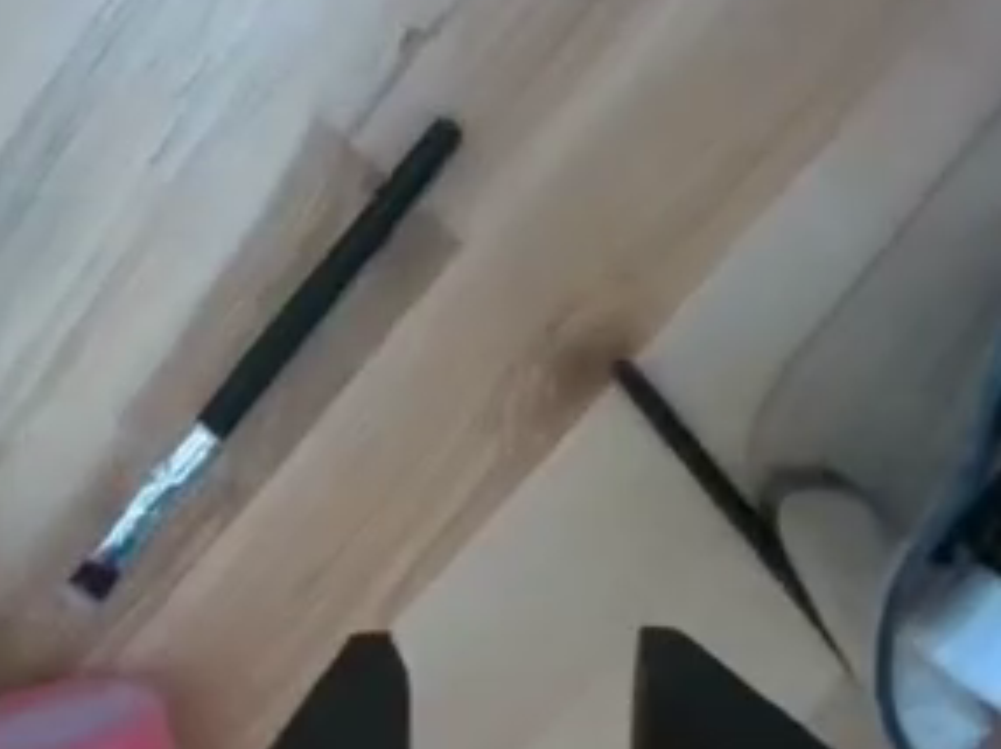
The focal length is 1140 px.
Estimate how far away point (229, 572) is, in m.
0.259
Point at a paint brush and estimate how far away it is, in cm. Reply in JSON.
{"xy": [358, 246], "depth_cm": 23.7}
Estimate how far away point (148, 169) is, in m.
0.237
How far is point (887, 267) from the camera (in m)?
0.238
